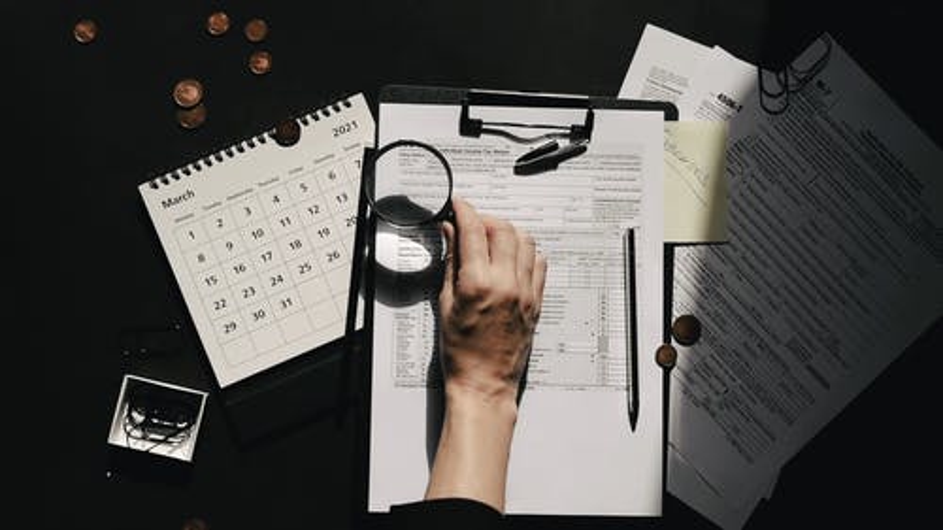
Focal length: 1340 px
To pick up the tax form at [568, 331], how wide is it across? Give it in millimetres. -> 200 mm
I wonder which is bigger, the black pen at [632, 329] or the yellow paper. -> the black pen
Tell me the width of the black pen at [632, 329] in the real world. Give it in millimetres. -> 8 mm
Give me the range from the camera to the black clipboard clip at [551, 131]. Give it in millimetres. -> 954 mm
